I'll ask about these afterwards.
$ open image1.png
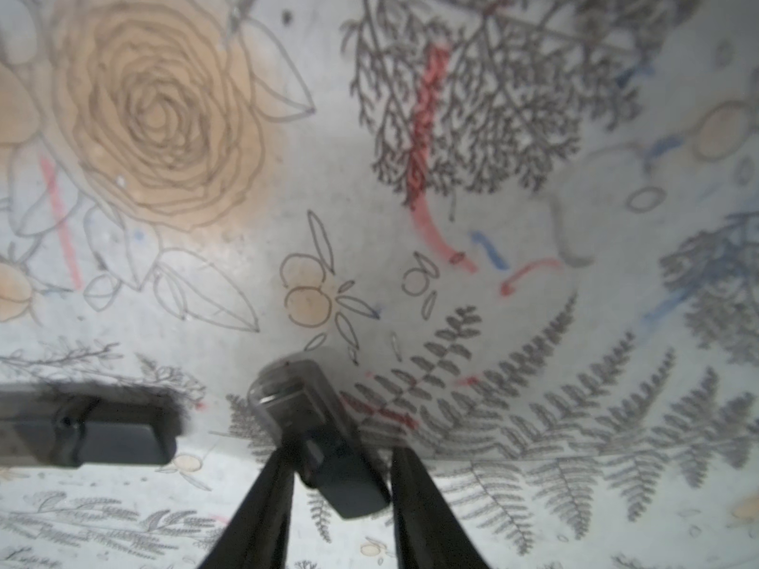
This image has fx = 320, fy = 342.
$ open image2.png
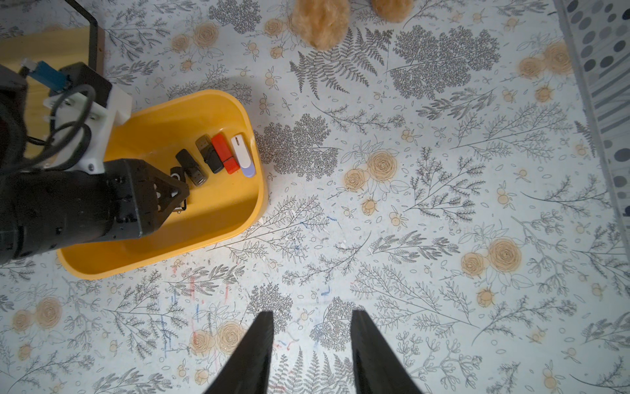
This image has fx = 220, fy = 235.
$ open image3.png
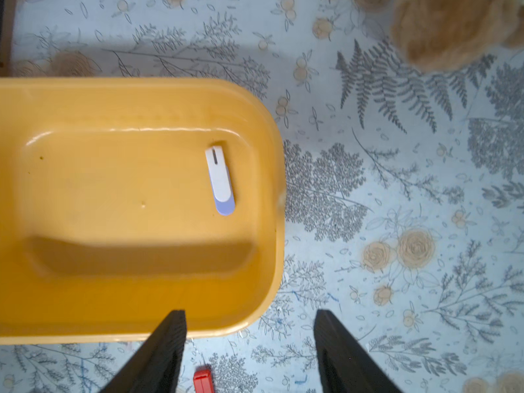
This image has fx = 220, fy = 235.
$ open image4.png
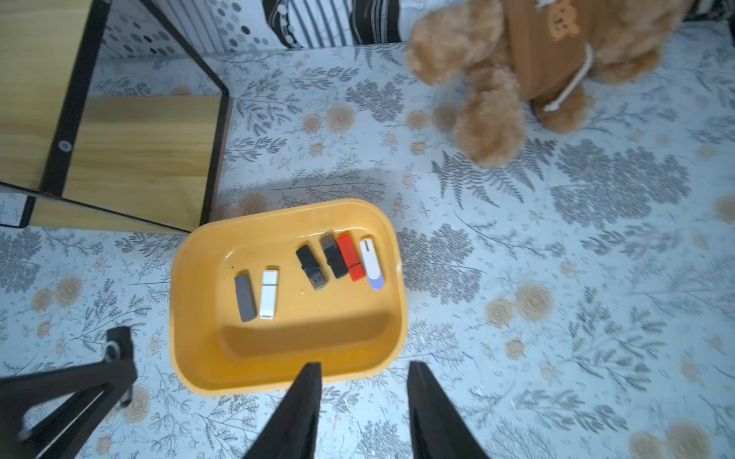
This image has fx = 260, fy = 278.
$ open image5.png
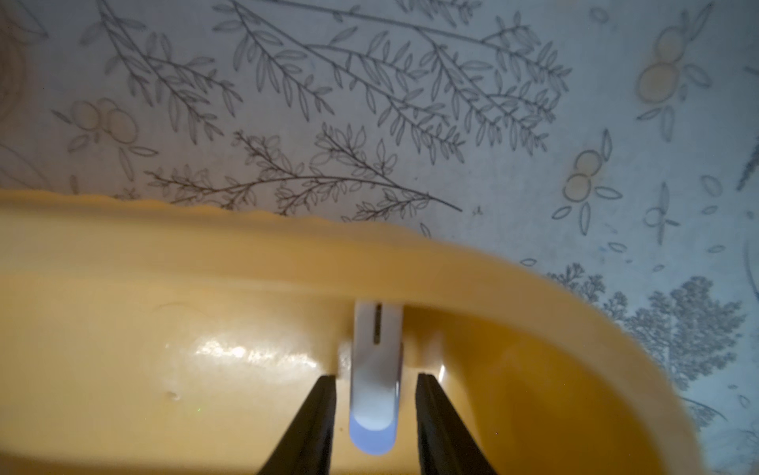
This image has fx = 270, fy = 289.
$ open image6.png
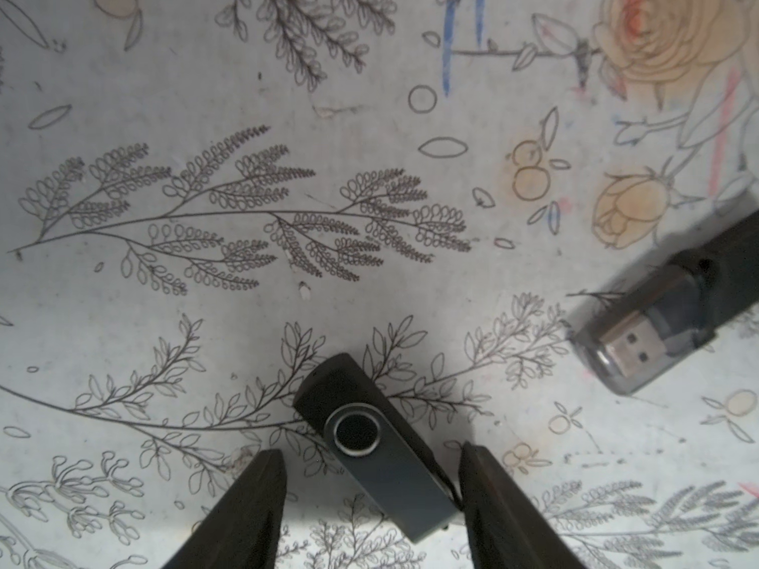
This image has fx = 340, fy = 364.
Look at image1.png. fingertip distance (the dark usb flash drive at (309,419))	1.0 inches
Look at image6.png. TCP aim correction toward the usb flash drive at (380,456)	right: 0.2 inches, up: 0.4 inches
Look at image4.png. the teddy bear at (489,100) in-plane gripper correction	right: 4.7 inches, up: 3.2 inches
